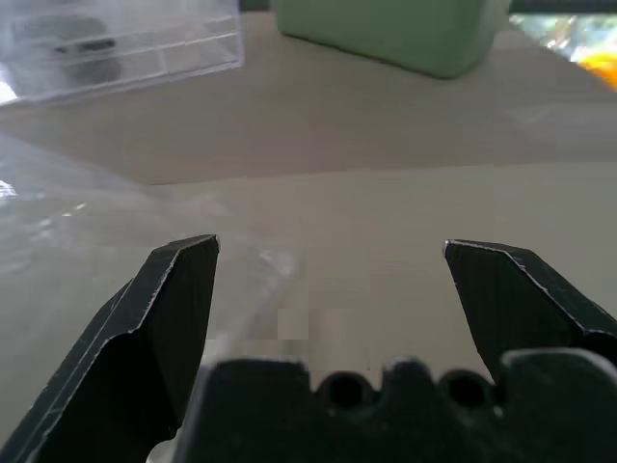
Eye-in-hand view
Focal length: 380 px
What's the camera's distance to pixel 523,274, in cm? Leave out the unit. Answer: 7.1
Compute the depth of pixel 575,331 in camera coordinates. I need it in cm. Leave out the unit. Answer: 6.0
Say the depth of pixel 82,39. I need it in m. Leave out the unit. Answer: 0.303
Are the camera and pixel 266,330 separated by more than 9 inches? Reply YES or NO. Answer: NO
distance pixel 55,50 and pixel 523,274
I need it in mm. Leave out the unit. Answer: 361
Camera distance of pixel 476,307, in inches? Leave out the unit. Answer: 3.5
